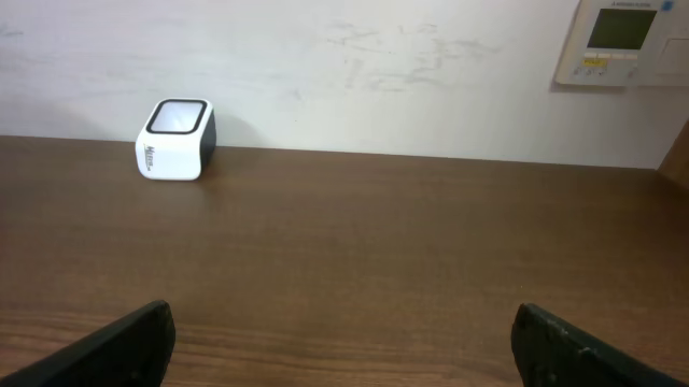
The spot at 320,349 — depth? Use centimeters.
about 27.8 cm
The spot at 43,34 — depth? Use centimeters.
about 55.2 cm
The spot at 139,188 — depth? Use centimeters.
about 48.5 cm
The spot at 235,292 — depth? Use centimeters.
about 32.7 cm
